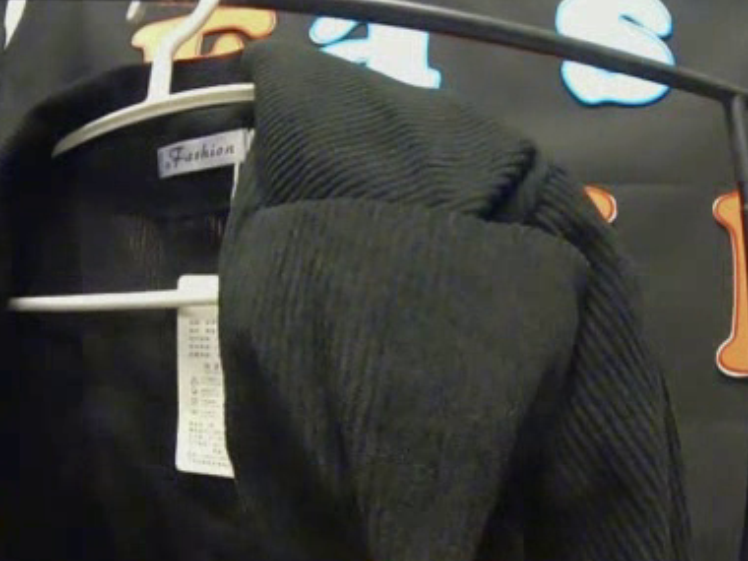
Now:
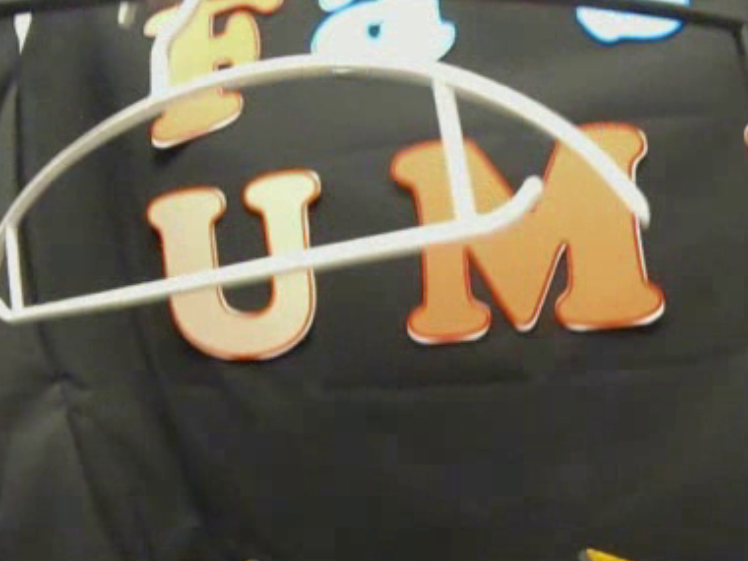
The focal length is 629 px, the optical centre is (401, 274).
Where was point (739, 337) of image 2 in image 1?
[687, 402]
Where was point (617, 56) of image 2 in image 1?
[597, 118]
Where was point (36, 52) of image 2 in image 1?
[22, 47]
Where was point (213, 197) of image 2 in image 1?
hidden
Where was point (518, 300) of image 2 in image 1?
hidden
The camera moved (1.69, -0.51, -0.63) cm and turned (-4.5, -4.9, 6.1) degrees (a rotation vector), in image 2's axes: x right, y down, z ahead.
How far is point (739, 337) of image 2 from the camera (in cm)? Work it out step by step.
In image 1: (687, 402)
Lens distortion: too large to triangulate
Estimated depth: about 82.4 cm
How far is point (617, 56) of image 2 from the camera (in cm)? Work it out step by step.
In image 1: (597, 118)
Lens distortion: too large to triangulate
Estimated depth: about 86.0 cm
